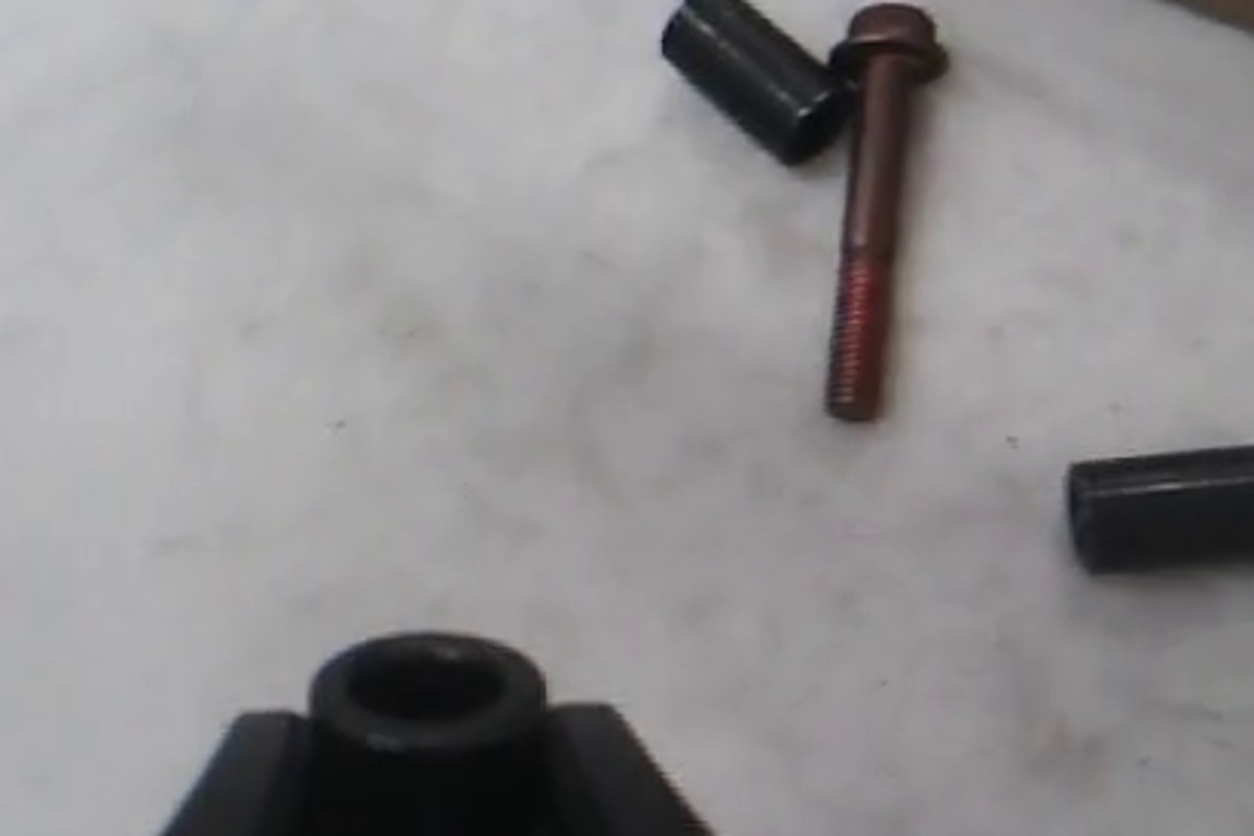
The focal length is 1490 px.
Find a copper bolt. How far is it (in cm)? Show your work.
Location: (892, 50)
Endpoints: (827, 385), (900, 5)
Apparent size = sqrt((900 - 827)^2 + (385 - 5)^2) = 387 px
Actual size ≈ 6.9 cm
Distance from the camera = focal length * actual size / apparent size = 1490 * 6.9 / 387 = 26.6 cm
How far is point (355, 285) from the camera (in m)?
0.296
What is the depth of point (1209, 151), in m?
0.259
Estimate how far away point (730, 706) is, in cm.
25.2
